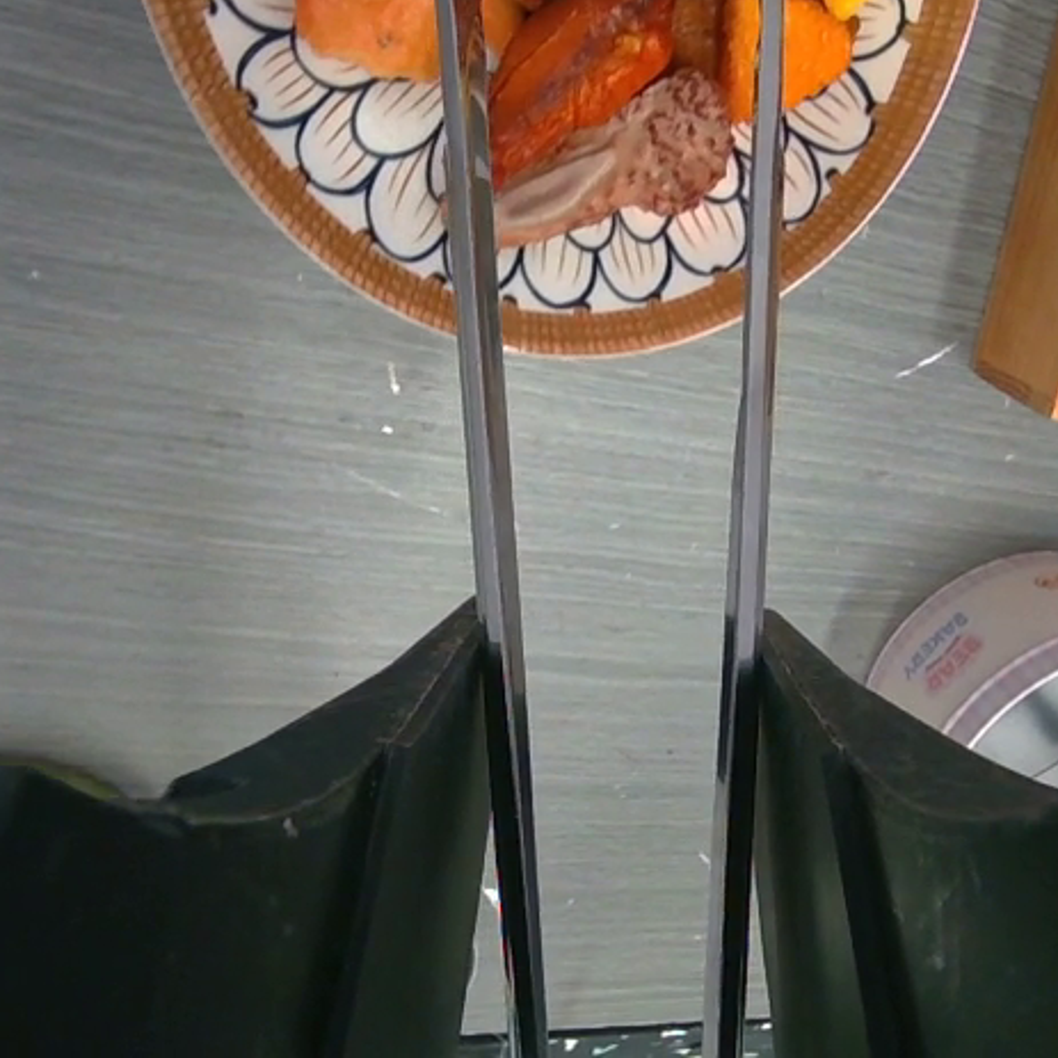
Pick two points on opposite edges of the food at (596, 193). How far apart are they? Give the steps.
Actual span ≈ 6.5 cm
Endpoints: (512, 246), (726, 113)
Span in pixels = √((726 − 512)² + (246 − 113)²) = 252 px
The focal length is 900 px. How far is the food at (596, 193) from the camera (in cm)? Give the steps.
Depth = focal length × actual span ÷ span in pixels = 900 × 6.5 ÷ 252 = 23.2 cm
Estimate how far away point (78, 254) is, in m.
0.248
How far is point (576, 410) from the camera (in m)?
0.304
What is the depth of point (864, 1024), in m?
0.072
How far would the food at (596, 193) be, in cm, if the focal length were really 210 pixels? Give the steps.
Depth = focal length × actual span ÷ span in pixels = 210 × 6.5 ÷ 252 = 5.4 cm
